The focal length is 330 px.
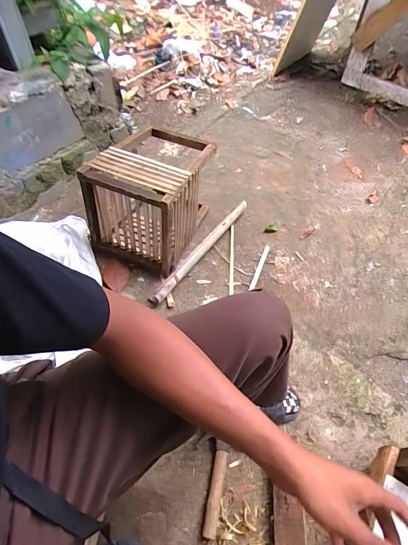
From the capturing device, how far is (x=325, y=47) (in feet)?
7.642

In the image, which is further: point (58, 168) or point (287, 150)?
point (287, 150)

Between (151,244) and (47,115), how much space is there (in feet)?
1.741

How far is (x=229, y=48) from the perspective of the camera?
204.8cm

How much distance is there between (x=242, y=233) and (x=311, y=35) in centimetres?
169.8

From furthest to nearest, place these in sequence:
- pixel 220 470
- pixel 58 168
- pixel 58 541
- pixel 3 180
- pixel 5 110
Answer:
pixel 58 168 → pixel 3 180 → pixel 5 110 → pixel 220 470 → pixel 58 541

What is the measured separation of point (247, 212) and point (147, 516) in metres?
0.991

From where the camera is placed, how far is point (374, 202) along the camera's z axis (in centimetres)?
138.5

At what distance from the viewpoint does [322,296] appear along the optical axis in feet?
3.591

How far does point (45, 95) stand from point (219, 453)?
3.757ft

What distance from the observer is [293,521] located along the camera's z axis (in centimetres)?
70.4

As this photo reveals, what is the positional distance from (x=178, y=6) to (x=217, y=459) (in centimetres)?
252.7

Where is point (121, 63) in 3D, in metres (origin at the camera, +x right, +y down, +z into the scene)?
(-0.400, -1.019, 1.627)

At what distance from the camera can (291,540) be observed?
691 millimetres

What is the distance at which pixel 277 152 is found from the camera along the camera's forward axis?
1536 millimetres

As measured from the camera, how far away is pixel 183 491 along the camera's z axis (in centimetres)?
77.8

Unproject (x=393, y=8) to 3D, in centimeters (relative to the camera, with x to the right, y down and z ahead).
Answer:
(90.7, -126.1, 159.8)

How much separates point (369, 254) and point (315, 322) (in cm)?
37.5

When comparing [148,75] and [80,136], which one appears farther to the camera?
[148,75]

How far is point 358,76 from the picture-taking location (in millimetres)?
1856

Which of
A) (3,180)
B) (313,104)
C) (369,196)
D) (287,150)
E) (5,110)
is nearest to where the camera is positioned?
(5,110)

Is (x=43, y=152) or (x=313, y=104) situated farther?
(x=313, y=104)

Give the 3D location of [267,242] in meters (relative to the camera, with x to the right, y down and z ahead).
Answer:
(0.233, -0.108, 1.218)
